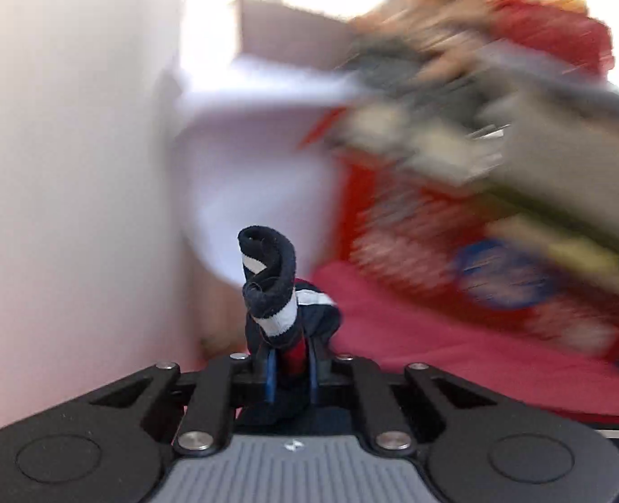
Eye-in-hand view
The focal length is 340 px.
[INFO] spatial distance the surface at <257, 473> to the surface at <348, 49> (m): 0.349
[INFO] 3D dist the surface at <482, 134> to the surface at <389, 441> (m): 0.237
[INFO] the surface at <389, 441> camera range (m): 0.059
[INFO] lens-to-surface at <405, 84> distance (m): 0.253
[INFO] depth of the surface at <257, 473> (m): 0.050
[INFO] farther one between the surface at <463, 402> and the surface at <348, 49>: surface at <348, 49>
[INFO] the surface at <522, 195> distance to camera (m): 0.216
